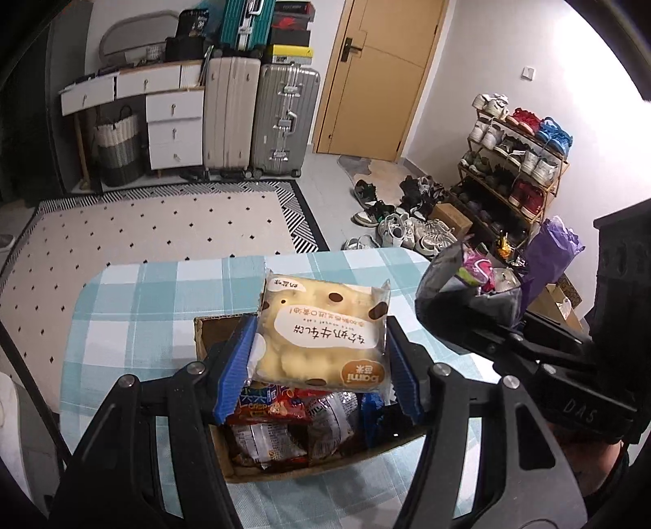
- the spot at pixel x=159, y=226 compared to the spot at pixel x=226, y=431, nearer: The spot at pixel x=226, y=431.
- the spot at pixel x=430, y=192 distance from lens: 177.3 cm.
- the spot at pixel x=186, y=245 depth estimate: 101.2 cm.
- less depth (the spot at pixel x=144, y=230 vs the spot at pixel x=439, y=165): The spot at pixel x=144, y=230.
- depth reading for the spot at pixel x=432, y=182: 183.8 cm.
